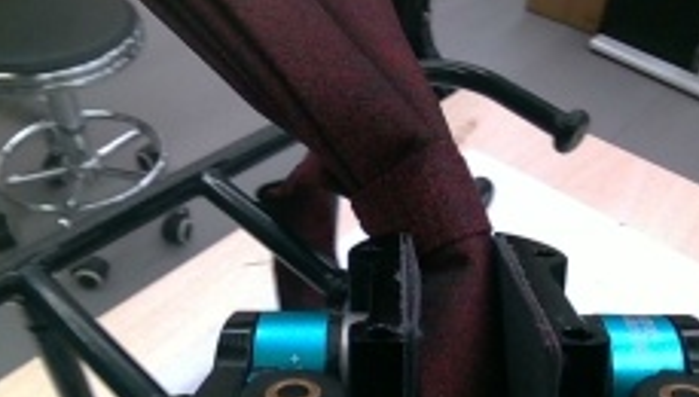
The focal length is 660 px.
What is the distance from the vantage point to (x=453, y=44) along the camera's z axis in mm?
2062

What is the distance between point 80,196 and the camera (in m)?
1.33

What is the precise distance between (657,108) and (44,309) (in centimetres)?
193.9

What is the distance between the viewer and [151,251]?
1315 millimetres

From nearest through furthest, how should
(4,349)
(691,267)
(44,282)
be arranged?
1. (44,282)
2. (691,267)
3. (4,349)

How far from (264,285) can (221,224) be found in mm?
990

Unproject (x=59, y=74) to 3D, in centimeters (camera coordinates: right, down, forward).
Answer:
(-43.4, -18.3, 104.0)

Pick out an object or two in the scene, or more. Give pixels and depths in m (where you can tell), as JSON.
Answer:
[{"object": "black rack", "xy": [47, 297], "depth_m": 0.131}, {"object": "dark red tie", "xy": [352, 90]}]

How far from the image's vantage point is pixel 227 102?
1756 millimetres

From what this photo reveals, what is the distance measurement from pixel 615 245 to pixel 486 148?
143mm

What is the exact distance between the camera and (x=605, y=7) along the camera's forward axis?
202.2 cm

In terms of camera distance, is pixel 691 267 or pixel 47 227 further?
pixel 47 227

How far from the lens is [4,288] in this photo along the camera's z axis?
133mm

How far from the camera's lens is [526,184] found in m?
0.47

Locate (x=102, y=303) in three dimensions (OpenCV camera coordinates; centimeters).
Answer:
(-44.3, 19.1, 120.5)

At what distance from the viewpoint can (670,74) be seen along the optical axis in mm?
1896

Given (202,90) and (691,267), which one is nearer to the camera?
(691,267)

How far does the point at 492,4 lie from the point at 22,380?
2174 millimetres
